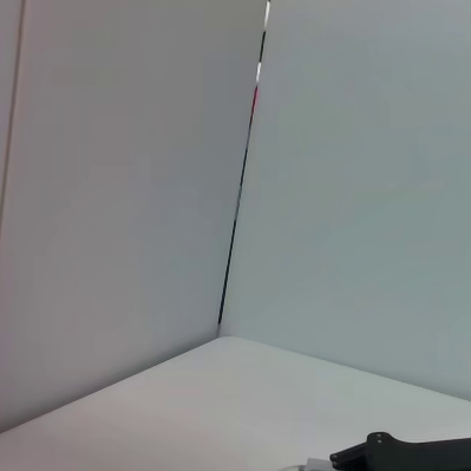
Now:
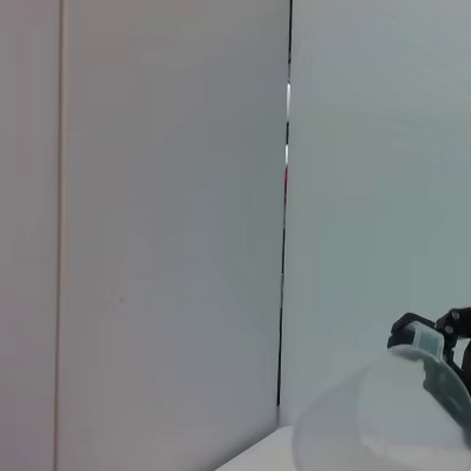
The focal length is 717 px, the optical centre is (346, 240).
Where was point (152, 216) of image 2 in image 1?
[112, 105]
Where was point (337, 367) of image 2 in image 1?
[283, 287]
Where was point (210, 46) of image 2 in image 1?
out of view
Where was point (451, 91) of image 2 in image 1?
[434, 23]
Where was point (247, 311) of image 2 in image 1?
[199, 219]
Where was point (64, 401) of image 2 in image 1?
[0, 280]
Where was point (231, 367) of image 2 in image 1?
[177, 273]
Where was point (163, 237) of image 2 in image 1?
[120, 129]
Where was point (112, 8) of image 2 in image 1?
out of view
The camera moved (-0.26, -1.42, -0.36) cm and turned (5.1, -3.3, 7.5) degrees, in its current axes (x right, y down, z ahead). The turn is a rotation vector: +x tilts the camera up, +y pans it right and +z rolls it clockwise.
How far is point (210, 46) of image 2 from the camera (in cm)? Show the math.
Match in image 1: out of view, so can't triangulate
Estimated depth ≈ 75.2 cm
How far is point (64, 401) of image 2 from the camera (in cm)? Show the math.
Match in image 1: (0, 280)
Lens distortion: too large to triangulate
Estimated depth ≈ 58.5 cm
